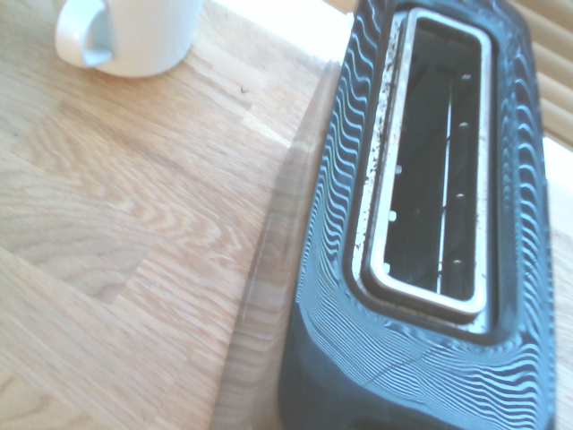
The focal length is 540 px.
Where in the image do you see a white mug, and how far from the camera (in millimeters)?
(130, 35), 313 millimeters

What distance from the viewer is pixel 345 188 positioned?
0.557ft

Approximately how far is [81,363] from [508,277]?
0.649 ft

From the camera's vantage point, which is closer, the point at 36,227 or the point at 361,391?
the point at 361,391

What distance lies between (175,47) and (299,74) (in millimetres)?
90

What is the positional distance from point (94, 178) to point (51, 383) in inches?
4.45

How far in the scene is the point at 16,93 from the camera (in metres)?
0.325

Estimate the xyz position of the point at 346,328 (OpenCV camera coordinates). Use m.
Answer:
(0.016, 0.032, 0.145)

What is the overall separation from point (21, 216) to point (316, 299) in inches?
8.14

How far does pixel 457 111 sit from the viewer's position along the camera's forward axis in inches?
8.70

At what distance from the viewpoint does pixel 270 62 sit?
0.384 m

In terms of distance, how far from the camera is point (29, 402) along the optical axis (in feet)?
0.814

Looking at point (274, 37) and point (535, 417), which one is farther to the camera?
point (274, 37)

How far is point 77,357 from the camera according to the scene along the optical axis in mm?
262

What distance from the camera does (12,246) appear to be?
11.06 inches

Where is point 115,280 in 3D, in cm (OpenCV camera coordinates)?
(-8.9, 3.7, 28.4)

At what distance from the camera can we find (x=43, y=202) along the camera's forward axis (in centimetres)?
29.6

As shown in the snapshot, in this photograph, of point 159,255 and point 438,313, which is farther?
point 159,255
